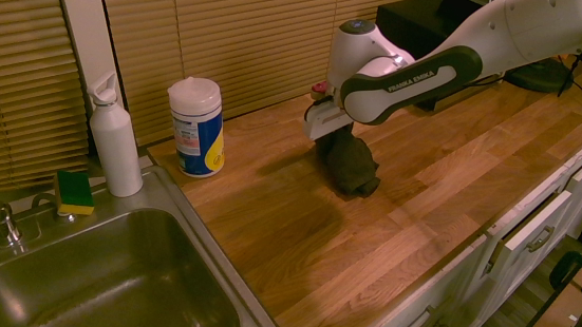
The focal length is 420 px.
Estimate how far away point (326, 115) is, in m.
0.884
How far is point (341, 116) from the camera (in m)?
0.921
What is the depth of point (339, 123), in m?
0.933
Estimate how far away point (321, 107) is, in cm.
88.1
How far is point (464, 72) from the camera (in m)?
0.625
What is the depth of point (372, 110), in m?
0.723
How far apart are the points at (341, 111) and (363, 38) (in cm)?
19.3
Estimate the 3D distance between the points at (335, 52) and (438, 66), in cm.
23.5
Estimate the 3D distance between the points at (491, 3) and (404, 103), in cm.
19.9
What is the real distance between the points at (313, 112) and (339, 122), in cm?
8.5
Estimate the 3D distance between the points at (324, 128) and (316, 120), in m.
0.042
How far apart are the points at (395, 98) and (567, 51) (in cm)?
25.1
